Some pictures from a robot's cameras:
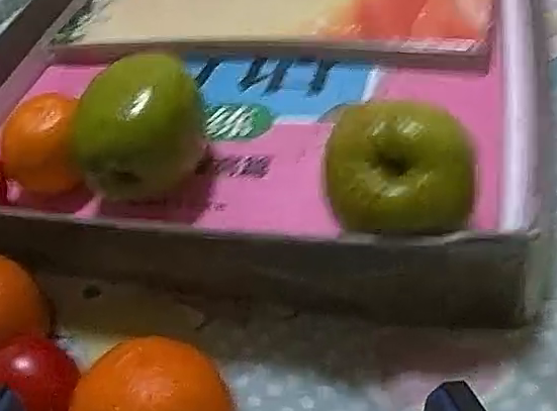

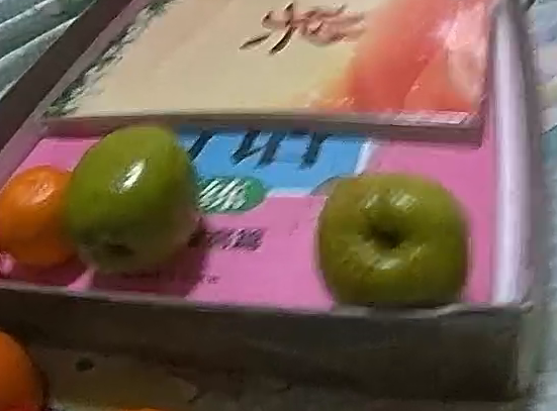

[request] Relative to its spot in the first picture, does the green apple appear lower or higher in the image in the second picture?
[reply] lower
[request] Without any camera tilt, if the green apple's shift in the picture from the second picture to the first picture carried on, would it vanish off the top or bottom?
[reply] top
